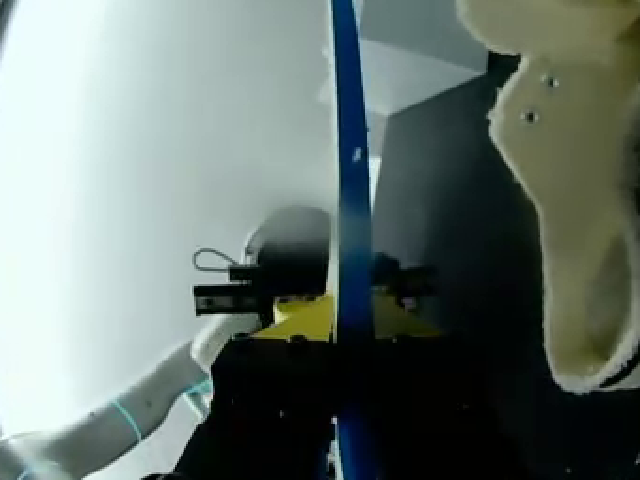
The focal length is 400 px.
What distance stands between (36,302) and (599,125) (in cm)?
206.9

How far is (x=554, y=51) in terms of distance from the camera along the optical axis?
0.128m

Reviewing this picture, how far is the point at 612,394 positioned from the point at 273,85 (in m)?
1.526

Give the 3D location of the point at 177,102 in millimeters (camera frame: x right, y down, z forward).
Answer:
(-580, -525, 1459)

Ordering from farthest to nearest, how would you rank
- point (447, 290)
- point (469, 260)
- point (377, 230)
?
point (377, 230)
point (447, 290)
point (469, 260)

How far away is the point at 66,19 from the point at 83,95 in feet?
1.254

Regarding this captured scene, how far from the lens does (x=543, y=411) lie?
0.224 metres

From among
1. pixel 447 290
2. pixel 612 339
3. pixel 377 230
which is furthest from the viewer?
pixel 377 230

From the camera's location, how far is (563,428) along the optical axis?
0.200 m

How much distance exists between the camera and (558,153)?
14.6cm

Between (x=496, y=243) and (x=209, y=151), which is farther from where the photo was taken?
(x=209, y=151)

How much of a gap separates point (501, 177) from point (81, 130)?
5.465 ft

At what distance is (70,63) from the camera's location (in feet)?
4.481

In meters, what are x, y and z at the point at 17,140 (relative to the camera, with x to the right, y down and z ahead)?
(-1.394, -0.358, 1.397)

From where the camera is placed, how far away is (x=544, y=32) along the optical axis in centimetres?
12.4

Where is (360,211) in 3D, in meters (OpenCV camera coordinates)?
(0.010, -0.007, 0.101)

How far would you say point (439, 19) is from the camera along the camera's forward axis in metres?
0.337

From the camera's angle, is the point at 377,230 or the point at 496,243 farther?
the point at 377,230

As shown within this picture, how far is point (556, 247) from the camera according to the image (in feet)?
0.523

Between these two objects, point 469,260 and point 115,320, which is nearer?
point 469,260

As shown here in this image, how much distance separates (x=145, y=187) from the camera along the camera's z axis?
1.512 m

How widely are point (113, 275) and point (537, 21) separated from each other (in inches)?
69.27

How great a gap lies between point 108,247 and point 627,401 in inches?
68.67
